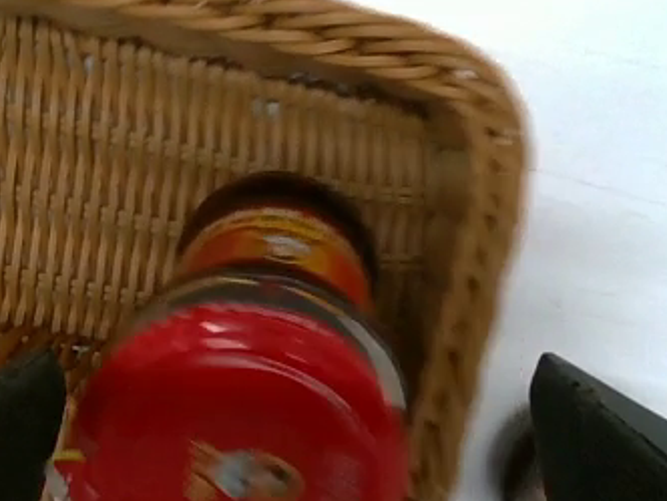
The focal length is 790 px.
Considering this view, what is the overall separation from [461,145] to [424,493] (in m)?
0.107

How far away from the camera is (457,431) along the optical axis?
236mm

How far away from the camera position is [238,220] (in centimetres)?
20.9

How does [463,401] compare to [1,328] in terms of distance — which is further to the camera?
[1,328]

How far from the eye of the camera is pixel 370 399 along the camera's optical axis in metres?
0.144

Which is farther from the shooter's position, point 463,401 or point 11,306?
point 11,306

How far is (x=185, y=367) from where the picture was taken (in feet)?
0.452

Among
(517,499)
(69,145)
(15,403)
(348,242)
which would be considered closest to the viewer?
(15,403)

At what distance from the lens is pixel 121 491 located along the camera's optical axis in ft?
0.469

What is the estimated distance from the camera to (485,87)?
0.696ft

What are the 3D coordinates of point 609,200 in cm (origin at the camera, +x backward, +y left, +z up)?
(-28.5, -9.9, 1.8)

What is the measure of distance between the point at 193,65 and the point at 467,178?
0.326 ft

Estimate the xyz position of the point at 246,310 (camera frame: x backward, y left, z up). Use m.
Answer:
(-0.141, 0.016, -0.011)

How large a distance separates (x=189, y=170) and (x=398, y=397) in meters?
0.142

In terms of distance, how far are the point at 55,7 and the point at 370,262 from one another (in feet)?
0.394

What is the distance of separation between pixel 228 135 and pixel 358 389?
14.6 centimetres

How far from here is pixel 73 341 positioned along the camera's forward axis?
27.9 cm

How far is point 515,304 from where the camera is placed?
293 mm

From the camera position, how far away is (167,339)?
0.139 m

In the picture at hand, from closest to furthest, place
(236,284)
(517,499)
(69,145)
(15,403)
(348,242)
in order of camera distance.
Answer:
(15,403) → (236,284) → (348,242) → (69,145) → (517,499)

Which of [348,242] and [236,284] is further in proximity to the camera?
[348,242]

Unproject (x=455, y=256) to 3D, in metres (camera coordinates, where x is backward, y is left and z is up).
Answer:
(-0.229, -0.035, -0.002)

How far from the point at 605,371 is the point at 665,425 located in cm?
20.5
